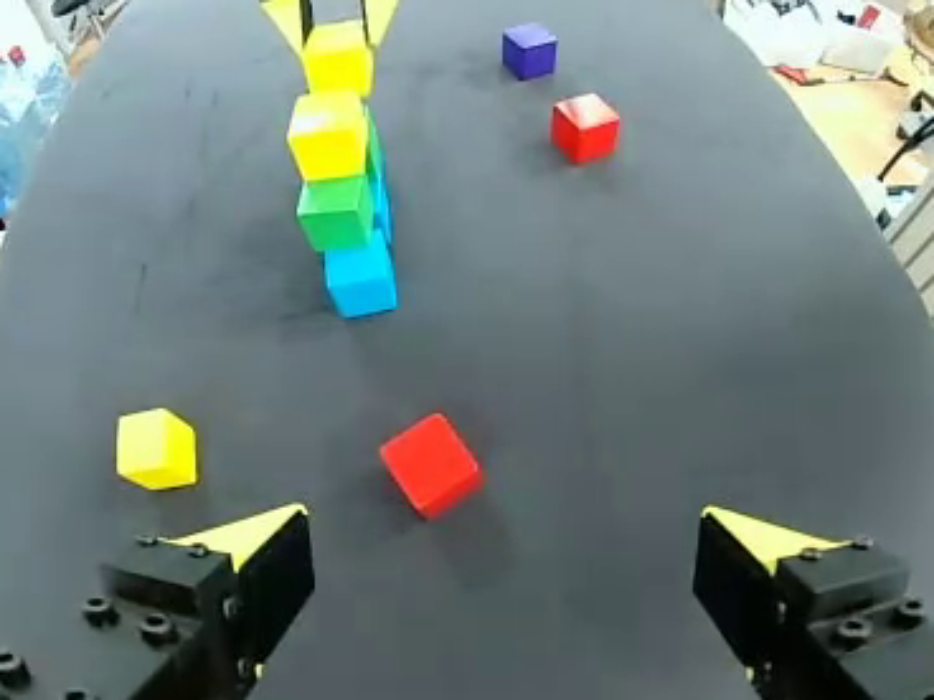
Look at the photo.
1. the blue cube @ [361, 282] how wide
3.2 centimeters
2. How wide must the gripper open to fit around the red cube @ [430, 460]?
2.9 centimeters
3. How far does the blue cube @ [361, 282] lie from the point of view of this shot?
24.8 centimeters
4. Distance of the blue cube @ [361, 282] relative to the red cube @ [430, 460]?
9.3 centimeters
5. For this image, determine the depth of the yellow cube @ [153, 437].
20.5 centimeters
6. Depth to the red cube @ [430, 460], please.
20.5 centimeters
